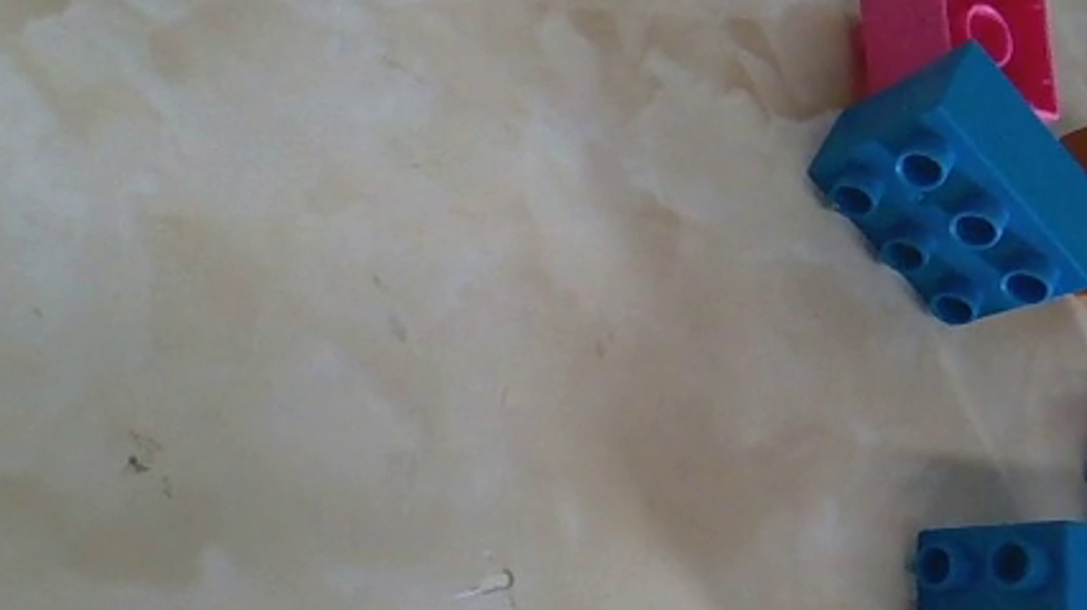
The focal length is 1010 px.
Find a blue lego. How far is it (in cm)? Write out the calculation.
Pixel: (965, 197)
Edges: (880, 95), (1050, 298)
Size in pixels = sqrt((1050 - 880)^2 + (298 - 95)^2) = 265 px
Physical size ≈ 5.0 cm
Distance from the camera = focal length * physical size / size in pixels = 1010 * 5.0 / 265 = 19.1 cm
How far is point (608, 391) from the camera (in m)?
0.173
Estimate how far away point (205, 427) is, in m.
0.142
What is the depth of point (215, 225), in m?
0.147
